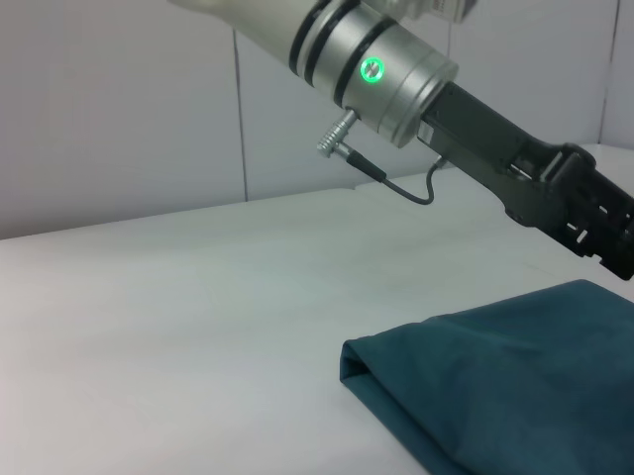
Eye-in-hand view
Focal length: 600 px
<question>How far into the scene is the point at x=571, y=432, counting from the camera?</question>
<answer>The point at x=571, y=432 sits about 15.9 in away.</answer>
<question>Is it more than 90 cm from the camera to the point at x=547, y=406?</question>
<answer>no</answer>
